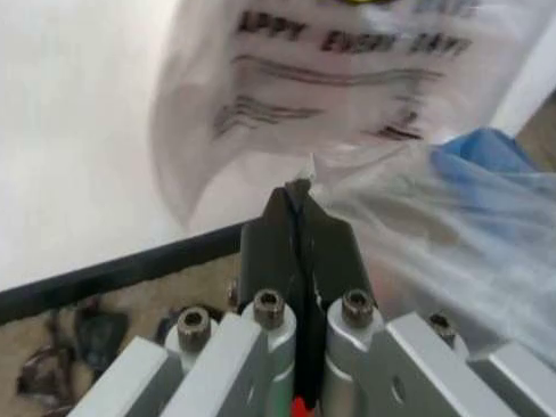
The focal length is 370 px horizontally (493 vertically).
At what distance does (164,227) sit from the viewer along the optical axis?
1.442 ft

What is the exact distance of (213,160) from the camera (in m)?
0.341

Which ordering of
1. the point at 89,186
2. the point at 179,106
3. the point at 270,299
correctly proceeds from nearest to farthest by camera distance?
the point at 270,299 → the point at 179,106 → the point at 89,186

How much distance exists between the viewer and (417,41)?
1.035 ft

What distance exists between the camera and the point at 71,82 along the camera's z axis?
26.7cm

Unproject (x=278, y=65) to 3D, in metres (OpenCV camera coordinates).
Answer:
(0.000, -0.088, 0.304)

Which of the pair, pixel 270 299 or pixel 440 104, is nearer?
pixel 270 299

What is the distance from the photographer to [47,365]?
1.365 ft

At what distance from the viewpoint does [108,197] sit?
1.198 feet

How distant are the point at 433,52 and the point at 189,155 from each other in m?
0.219

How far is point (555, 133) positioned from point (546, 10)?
0.661 metres

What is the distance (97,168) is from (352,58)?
23.8 cm

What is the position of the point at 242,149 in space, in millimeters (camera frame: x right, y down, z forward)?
(-35, -43, 364)

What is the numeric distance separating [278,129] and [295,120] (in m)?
0.018

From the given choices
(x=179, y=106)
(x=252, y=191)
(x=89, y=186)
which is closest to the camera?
(x=179, y=106)

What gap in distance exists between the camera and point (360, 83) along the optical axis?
1.083ft

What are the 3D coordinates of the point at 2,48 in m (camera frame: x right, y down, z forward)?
(-0.180, -0.079, 0.232)

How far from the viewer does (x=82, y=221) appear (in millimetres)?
374

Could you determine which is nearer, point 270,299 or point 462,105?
point 270,299

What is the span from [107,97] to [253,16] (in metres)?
0.125

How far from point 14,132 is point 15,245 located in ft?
0.406

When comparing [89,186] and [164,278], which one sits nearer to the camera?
[89,186]

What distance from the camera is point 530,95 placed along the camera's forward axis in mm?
605
